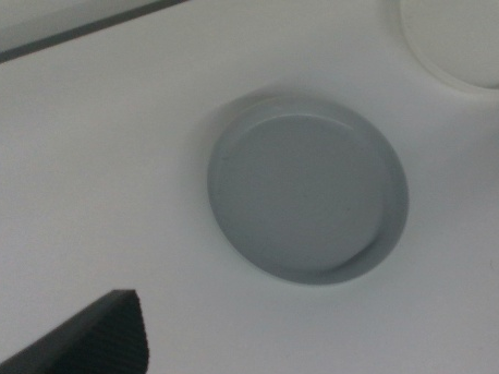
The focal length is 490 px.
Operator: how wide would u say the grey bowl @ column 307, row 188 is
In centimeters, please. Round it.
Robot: About 19 cm.
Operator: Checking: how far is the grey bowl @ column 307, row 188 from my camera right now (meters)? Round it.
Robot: About 0.45 m.
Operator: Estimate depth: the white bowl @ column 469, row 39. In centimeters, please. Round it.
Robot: About 58 cm.
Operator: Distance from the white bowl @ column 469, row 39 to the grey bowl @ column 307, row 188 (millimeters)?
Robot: About 290 mm.
